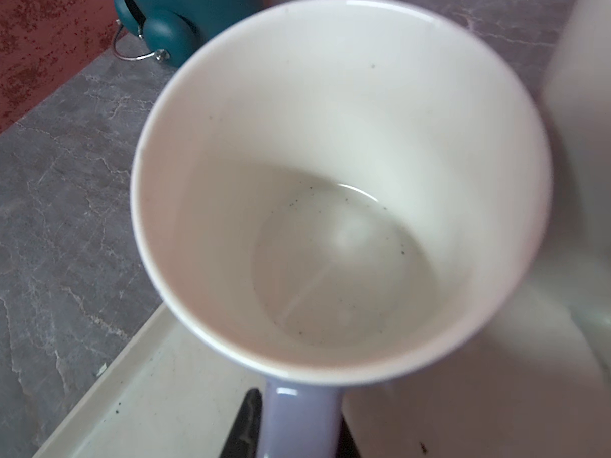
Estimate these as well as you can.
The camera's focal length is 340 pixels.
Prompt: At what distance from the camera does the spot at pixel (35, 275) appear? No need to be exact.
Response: 19 cm.

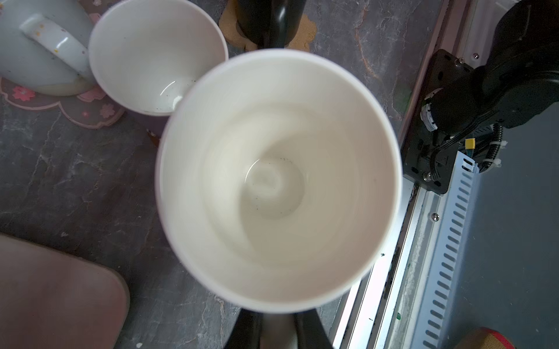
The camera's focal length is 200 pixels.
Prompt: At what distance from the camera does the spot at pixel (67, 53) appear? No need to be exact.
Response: 14 cm.

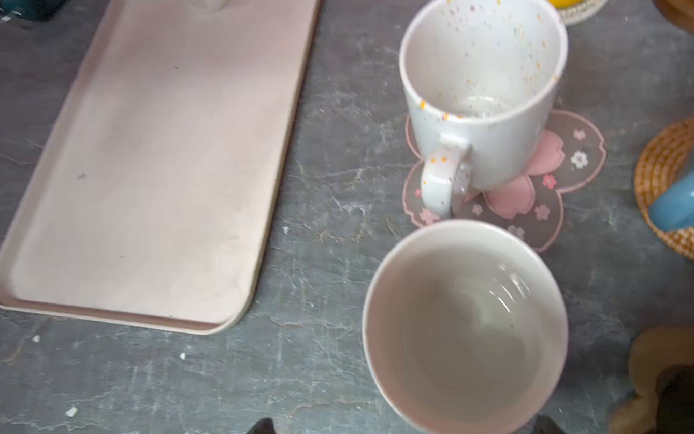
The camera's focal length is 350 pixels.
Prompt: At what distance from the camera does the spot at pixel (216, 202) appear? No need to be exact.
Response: 33 cm.

